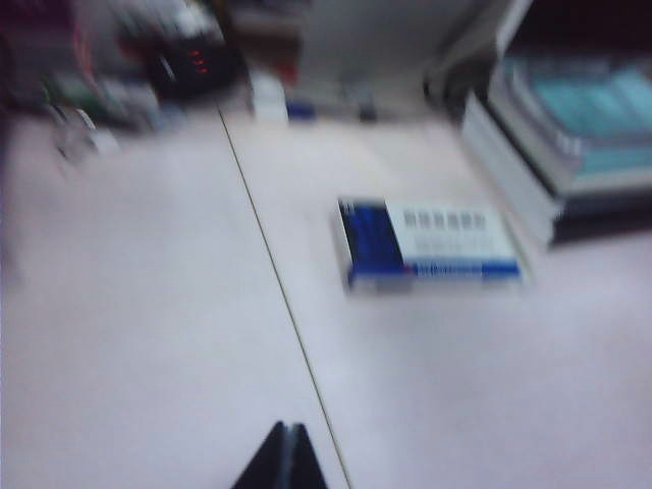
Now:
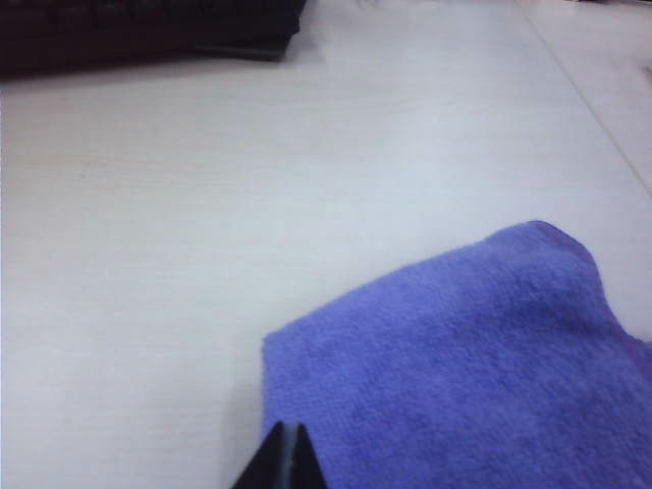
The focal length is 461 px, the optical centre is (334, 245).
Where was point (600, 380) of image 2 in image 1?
out of view
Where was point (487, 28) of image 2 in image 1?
[200, 189]
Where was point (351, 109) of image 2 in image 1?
[57, 351]
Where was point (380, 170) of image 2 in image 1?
[87, 434]
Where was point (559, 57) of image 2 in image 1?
[263, 222]
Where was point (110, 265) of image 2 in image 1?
out of view
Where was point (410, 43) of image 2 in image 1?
[121, 230]
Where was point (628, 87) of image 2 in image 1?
[315, 250]
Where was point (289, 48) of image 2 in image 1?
out of view
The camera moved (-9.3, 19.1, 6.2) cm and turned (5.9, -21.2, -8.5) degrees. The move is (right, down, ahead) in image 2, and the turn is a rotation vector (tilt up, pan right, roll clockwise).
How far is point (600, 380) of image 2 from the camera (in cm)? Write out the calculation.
In image 1: out of view, so can't triangulate
Depth by eye ~ 14.9 cm
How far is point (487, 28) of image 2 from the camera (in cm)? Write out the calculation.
In image 1: (200, 189)
Lens distortion: small
Corrected for the turn = (200, 189) rotated by (-5.9, 21.2, 8.5) degrees = (380, 232)
Parallax in y = 232 - 28 = 204 px
Pixels from centre = 232 - 245 = -13 px
Depth = (focal length * move down - pixels from centre * move ahead) / parallax = (461 * 19.1 - (-13) * 6.2) / 204 = (8805.1 - (-80.6)) / 204 = 8885.7 / 204 = 43.6 cm
